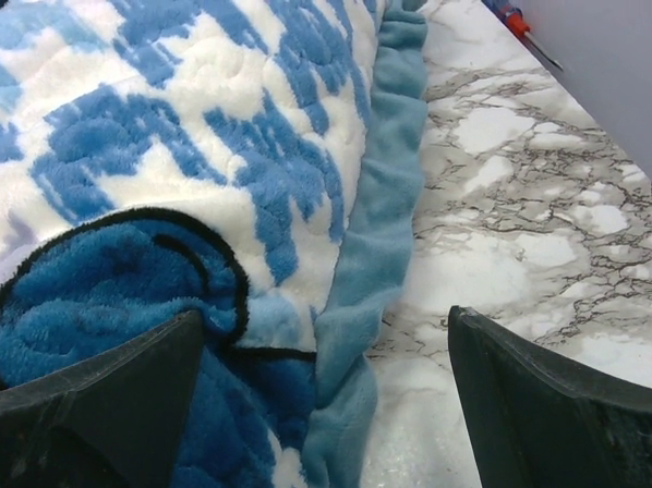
Operator: The screwdriver is to the right of the end effector, true? Answer yes or no.
Robot: Yes.
Operator: How far ahead, along the approach direction, is the screwdriver from the gripper fingers in cm? Round it.
Robot: About 32 centimeters.
